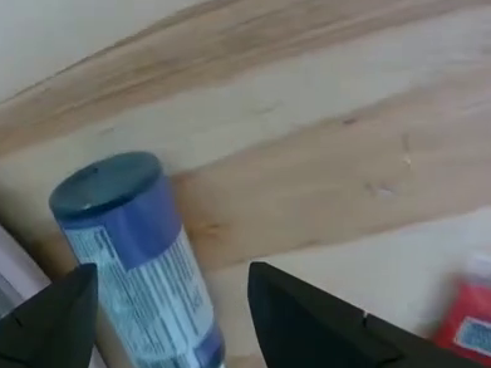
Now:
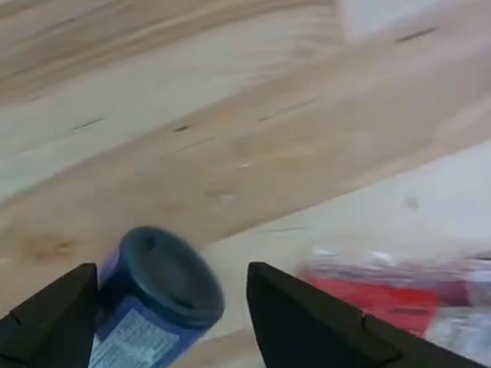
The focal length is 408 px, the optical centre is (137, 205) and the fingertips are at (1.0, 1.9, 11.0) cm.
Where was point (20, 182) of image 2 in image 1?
[189, 162]
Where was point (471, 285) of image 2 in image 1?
out of view
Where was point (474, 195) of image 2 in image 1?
out of view
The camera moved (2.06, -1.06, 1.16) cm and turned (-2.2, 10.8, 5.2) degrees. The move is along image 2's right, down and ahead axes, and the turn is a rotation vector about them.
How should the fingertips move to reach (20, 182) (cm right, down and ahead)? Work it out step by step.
Match in image 1: (189, 162)
Lens distortion: small
With the camera's turn undone = (189, 162) rotated by (2.2, -10.8, -5.2) degrees = (107, 145)
Disparity in x = 107 - 20 = 87 px
Pixels from centre = 107 - 137 = -30 px
Depth = (focal length · move right - pixels from centre · move ahead) / disparity = (408 · 2.06 - (-30) · 1.16) / 87 = (840.48 - (-34.8)) / 87 = 875.28 / 87 = 10.1 cm
Right of the camera = (x - centre x) · depth / focal length = (20 - 137) · 10.1 / 408 = -2.9 cm
Down from the camera = (y - centre y) · depth / focal length = (182 - 205) · 10.1 / 408 = -0.6 cm
Offset = (right, down, depth) - fingertips = (-2.9, -0.6, 10.1) - (1.0, 1.9, 11.0) = (-3.9, -2.5, -0.9) cm
Between the fingers? no
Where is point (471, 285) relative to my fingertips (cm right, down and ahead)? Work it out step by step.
Match in image 1: out of view, so can't triangulate
Depth by eye ≈ 12.8 cm
Right of the camera = (x - centre x) · depth / focal length = (471 - 137) · 12.8 / 408 = 10.5 cm
Down from the camera = (y - centre y) · depth / focal length = (285 - 205) · 12.8 / 408 = 2.5 cm
Offset = (right, down, depth) - fingertips = (10.5, 2.5, 12.8) - (1.0, 1.9, 11.0) = (9.5, 0.6, 1.8) cm
Between the fingers? no
